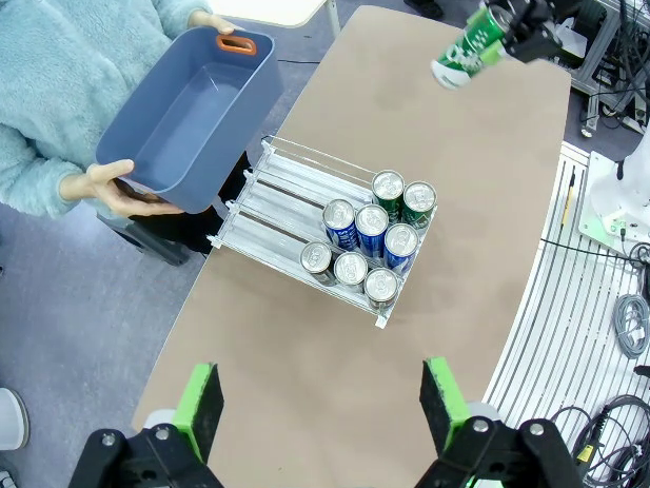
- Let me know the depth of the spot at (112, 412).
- 1.54 m.
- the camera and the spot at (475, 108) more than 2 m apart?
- No.
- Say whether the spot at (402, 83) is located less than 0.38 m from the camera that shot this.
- No.
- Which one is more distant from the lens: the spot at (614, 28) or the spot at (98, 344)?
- The spot at (98, 344).
